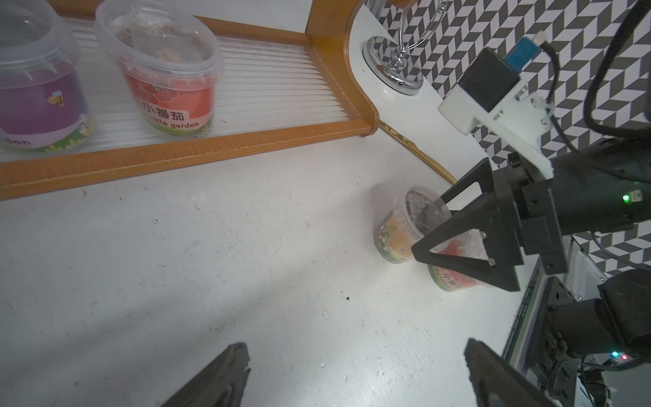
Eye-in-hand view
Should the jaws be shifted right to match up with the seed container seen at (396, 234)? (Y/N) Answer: Y.
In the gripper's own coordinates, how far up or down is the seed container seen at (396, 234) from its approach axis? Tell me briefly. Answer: Move the gripper 34 mm down.
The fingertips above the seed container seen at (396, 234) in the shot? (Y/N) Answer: N.
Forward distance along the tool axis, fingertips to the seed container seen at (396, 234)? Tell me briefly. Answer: Roughly 144 mm ahead of the tips.
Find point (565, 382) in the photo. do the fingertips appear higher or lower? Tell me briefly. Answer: In the photo, the fingertips appear higher than point (565, 382).
